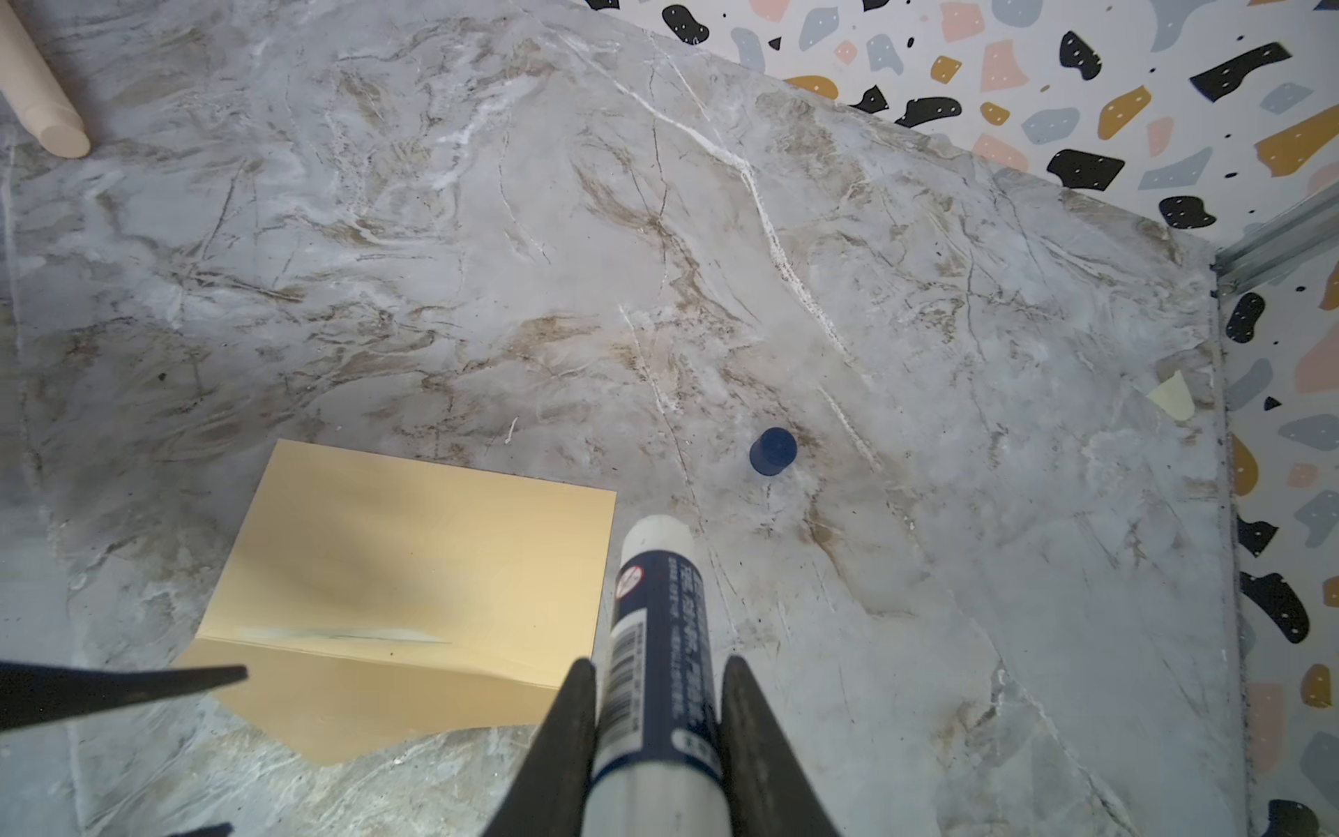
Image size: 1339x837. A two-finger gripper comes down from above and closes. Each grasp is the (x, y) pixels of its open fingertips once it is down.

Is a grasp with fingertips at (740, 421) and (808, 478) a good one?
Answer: Yes

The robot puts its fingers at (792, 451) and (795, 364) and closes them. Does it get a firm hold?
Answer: No

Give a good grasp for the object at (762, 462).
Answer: [[745, 429], [794, 483]]

